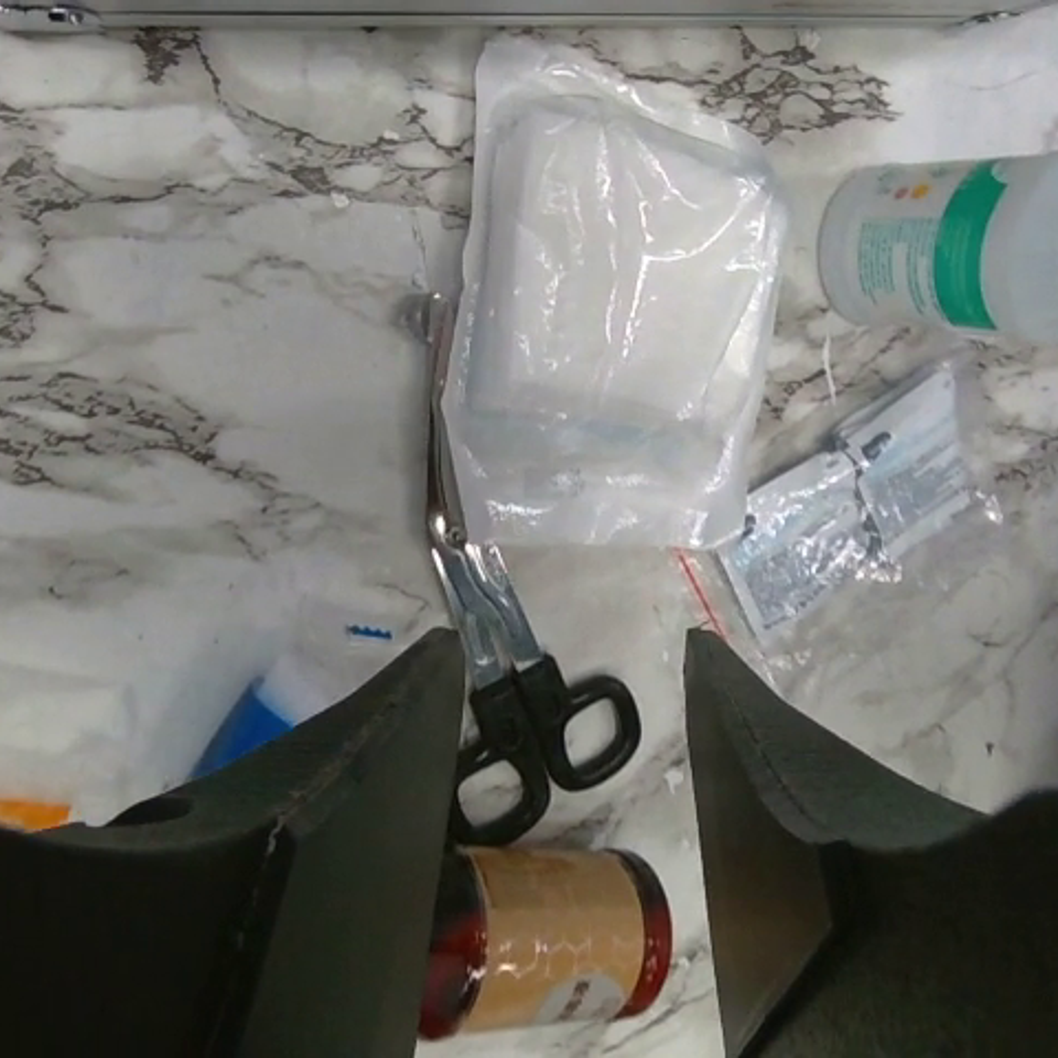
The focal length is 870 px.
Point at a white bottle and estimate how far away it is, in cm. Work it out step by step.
Location: (1026, 247)
Endpoints: (1042, 155), (1042, 344)
Size in pixels = 344 − 155 = 189 px
True size ≈ 4.4 cm
Distance from the camera = focal length × true size / size in pixels = 870 × 4.4 / 189 = 20.3 cm
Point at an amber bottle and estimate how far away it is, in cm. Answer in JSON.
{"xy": [541, 937], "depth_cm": 20.9}
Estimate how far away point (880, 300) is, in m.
0.239
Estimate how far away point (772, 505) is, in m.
0.258
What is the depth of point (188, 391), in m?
0.174
